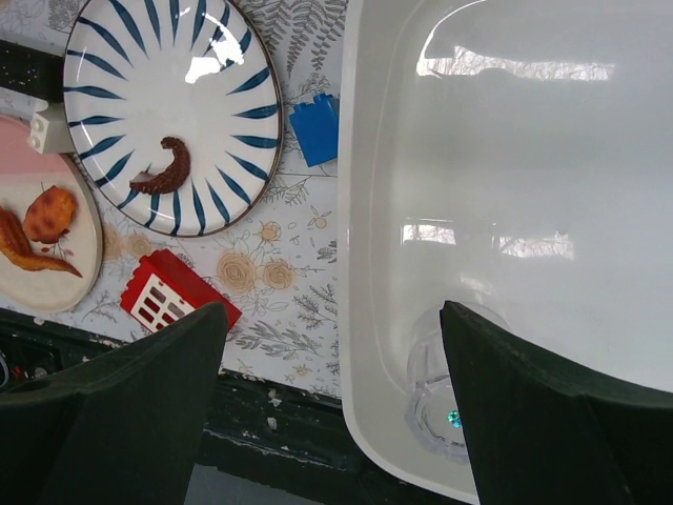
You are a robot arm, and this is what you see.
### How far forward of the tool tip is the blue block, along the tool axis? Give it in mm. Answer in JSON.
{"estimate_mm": 170}

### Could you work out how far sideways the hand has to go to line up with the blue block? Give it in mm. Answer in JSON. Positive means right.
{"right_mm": -15}

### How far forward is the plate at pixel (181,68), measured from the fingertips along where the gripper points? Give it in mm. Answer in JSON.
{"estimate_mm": 240}

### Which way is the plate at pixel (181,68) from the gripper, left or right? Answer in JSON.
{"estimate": "left"}

